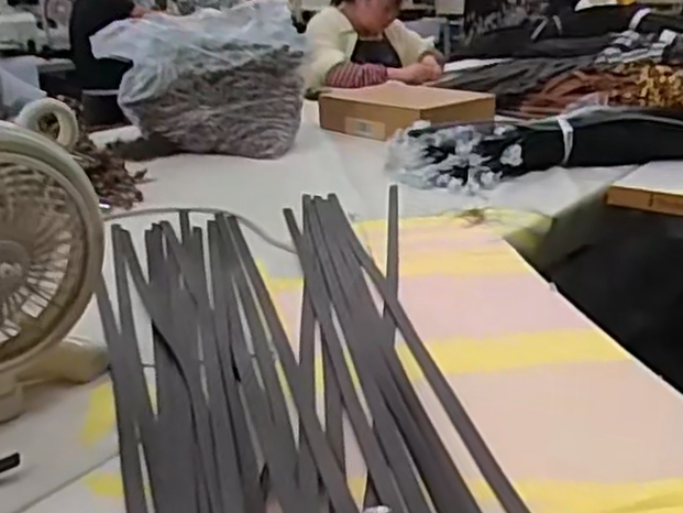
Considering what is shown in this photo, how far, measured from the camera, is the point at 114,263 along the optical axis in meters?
1.125

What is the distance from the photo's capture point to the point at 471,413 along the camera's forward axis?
2.219 ft

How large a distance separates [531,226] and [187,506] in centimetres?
77.7

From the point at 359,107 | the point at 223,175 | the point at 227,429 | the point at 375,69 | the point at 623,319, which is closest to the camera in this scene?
the point at 227,429

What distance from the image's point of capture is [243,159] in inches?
68.62

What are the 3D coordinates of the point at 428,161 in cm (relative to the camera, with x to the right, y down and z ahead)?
(16.2, -17.7, 146.9)

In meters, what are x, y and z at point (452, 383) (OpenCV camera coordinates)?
(0.102, 0.117, 0.721)

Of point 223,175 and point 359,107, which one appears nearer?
point 223,175

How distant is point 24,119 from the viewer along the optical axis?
0.706 meters

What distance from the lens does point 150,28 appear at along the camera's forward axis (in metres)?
1.854

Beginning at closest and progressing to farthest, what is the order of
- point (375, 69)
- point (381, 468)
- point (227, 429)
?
point (381, 468) < point (227, 429) < point (375, 69)

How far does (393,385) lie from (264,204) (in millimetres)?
714

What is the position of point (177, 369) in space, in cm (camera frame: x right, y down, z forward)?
(-16.3, 11.2, 78.8)

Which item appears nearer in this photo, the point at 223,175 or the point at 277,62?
the point at 223,175

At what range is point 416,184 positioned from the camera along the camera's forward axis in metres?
1.421

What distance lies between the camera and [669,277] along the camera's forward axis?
2295 millimetres

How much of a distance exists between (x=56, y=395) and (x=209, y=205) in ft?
2.274

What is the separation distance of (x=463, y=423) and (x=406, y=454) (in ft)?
0.225

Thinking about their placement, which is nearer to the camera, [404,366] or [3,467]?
[3,467]

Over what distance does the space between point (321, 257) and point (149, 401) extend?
0.407 metres

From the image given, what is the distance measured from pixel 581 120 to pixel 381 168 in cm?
39.4

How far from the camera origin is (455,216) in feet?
4.038

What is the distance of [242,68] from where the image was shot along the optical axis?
1731mm
